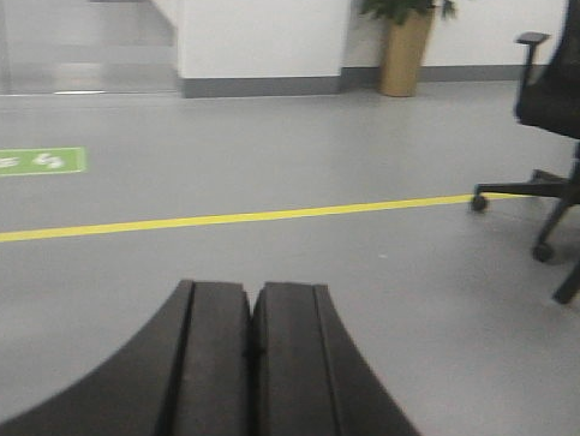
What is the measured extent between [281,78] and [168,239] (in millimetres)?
1811

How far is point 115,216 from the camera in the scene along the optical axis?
1968 millimetres

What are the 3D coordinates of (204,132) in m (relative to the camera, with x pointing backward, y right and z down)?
(-2.824, -0.411, -0.411)

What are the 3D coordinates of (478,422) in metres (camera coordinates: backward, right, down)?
(-1.331, 0.398, 0.434)

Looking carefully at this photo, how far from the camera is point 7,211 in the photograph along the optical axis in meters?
1.92

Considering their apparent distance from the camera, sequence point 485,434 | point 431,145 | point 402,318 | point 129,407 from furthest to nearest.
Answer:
point 431,145, point 402,318, point 485,434, point 129,407

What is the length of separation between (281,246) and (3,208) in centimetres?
94.7

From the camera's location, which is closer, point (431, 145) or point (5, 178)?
point (5, 178)

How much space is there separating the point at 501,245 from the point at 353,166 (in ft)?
2.48

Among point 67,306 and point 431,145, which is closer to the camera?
point 67,306

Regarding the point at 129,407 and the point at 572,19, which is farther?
the point at 572,19

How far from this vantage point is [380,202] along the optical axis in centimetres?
230.9

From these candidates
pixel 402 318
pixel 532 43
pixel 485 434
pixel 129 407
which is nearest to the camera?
pixel 129 407

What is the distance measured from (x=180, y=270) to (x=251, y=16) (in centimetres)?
191.9

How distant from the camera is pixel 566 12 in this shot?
1.91 meters

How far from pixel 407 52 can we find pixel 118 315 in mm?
2650

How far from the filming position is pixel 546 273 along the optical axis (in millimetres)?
1952

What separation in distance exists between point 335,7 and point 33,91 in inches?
67.53

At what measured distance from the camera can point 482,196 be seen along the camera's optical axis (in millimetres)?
2308

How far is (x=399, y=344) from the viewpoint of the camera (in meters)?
1.53

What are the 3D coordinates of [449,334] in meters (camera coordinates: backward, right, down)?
(-1.598, 0.410, 0.301)

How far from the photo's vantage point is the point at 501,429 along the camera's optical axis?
1321mm

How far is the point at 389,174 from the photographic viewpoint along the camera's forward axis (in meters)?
2.57
